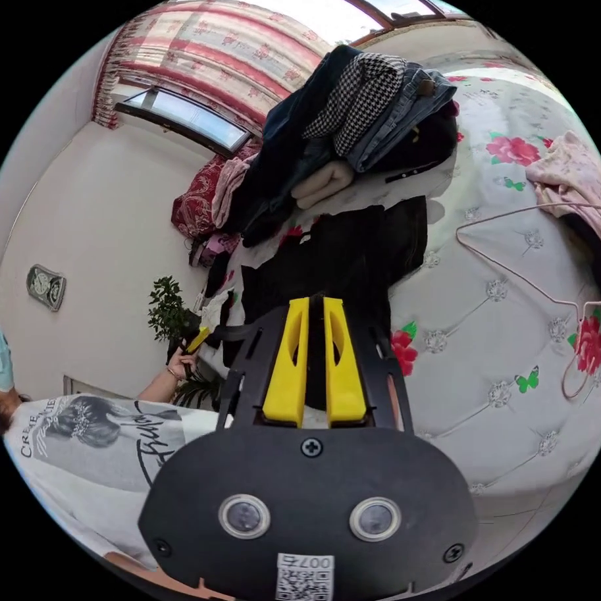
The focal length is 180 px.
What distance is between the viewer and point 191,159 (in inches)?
64.42

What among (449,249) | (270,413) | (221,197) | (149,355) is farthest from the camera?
(149,355)

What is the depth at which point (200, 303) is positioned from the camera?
1.609 m

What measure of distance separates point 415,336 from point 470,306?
0.343ft

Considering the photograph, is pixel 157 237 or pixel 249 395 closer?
pixel 249 395

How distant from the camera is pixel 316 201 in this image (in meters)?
0.674

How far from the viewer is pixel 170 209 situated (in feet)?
4.979

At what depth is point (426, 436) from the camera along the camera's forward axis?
0.609 ft

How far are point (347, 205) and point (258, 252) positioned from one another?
58.7 centimetres

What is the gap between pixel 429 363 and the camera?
23.4 centimetres

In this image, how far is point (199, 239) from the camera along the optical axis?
149.2 cm

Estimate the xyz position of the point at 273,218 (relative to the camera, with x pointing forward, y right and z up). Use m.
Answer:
(0.867, -0.136, 0.409)

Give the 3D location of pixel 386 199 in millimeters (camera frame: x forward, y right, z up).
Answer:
(423, 229, 272)

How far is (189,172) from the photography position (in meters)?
1.630

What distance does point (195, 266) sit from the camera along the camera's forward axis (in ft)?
5.351

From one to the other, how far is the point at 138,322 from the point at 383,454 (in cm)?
194.3

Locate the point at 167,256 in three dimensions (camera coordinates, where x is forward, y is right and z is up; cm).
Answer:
(150.7, -129.2, 43.3)

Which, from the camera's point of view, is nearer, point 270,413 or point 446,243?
point 270,413

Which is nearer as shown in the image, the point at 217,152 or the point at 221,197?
the point at 221,197

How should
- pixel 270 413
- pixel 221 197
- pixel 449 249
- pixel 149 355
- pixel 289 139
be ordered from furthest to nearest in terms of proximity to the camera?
pixel 149 355 > pixel 221 197 > pixel 289 139 > pixel 449 249 > pixel 270 413

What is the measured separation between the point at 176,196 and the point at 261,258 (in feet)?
5.223

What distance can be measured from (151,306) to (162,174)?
1.454 metres

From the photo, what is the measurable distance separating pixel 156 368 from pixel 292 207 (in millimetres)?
1726
